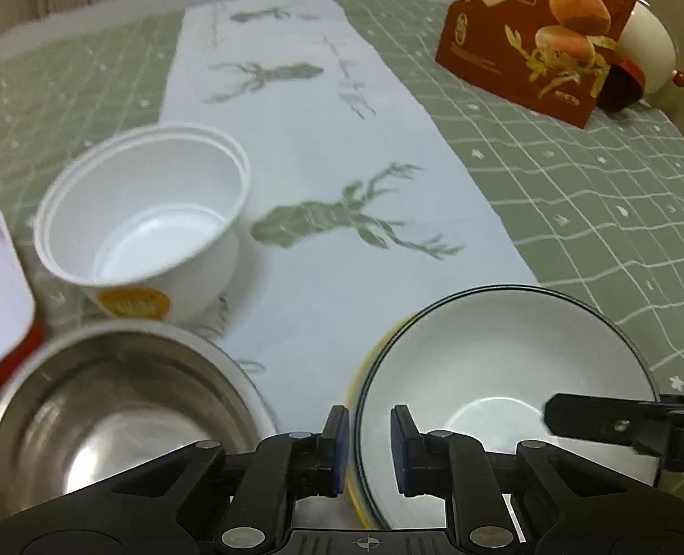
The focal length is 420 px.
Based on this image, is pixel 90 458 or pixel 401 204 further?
pixel 401 204

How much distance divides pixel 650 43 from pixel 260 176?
2.112ft

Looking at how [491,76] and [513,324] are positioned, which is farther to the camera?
[491,76]

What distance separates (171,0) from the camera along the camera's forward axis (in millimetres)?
796

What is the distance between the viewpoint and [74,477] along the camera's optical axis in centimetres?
19.3

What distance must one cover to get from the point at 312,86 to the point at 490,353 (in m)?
0.423

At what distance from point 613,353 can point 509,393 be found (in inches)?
2.01

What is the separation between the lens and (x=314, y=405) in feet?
0.785

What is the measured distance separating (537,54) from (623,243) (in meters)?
0.291

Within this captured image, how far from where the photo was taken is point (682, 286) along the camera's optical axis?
32.3 centimetres

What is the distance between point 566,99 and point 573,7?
0.454ft

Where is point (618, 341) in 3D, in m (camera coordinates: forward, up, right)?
(0.154, -0.026, 0.121)

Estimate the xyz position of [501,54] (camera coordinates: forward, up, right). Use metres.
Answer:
(0.489, 0.310, 0.211)

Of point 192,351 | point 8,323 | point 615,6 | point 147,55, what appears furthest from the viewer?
point 147,55

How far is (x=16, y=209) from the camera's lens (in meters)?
0.330

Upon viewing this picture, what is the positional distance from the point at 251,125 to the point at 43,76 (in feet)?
1.615

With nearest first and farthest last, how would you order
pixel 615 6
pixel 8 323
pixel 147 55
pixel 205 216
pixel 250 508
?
pixel 250 508
pixel 8 323
pixel 205 216
pixel 615 6
pixel 147 55

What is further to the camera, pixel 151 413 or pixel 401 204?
pixel 401 204

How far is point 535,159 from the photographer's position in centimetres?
42.0

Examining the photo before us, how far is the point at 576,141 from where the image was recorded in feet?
1.517

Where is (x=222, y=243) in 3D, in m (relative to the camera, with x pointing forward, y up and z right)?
(0.241, 0.021, -0.070)

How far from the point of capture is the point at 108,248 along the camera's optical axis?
0.950ft

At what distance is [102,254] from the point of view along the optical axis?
28.4 cm
